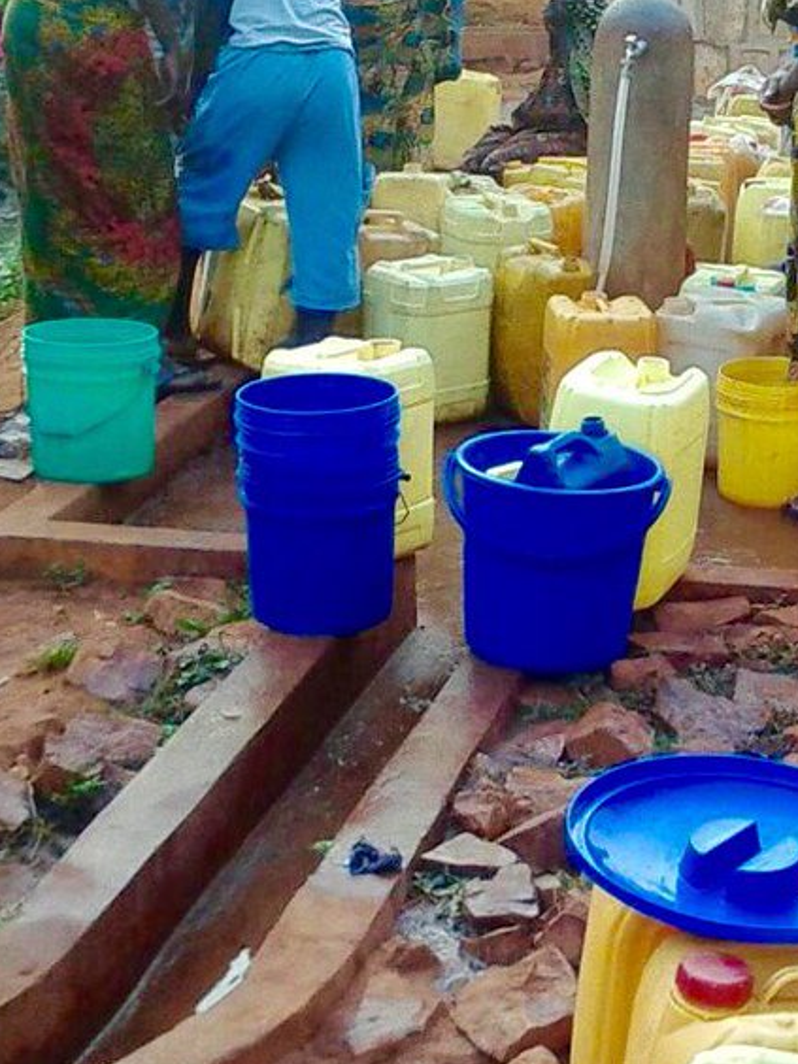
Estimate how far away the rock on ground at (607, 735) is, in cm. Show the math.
Opposite edges: (564, 737), (654, 736)
Actual span ~ 18.0 cm
Apparent span = sqrt((654 - 564)**2 + (737 - 736)**2) = 90 px
Focal length ~ 1870 px
Distance from the camera = focal length * actual span / apparent span = 1870 * 18.0 / 90 = 374.0 cm
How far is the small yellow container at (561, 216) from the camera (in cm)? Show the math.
Opposite edges: (512, 190), (583, 190)
Actual span ~ 24.4 cm
Apparent span = 583 - 512 = 71 px
Distance from the camera = focal length * actual span / apparent span = 1870 * 24.4 / 71 = 642.6 cm
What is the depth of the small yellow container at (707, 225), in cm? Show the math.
Opposite edges: (708, 181), (705, 262)
Actual span ~ 28.9 cm
Apparent span = sqrt((708 - 705)**2 + (262 - 181)**2) = 81 px
Distance from the camera = focal length * actual span / apparent span = 1870 * 28.9 / 81 = 667.2 cm
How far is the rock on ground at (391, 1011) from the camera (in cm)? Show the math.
Opposite edges: (345, 1015), (434, 1015)
Actual span ~ 13.9 cm
Apparent span = 434 - 345 = 89 px
Distance from the camera = focal length * actual span / apparent span = 1870 * 13.9 / 89 = 292.1 cm
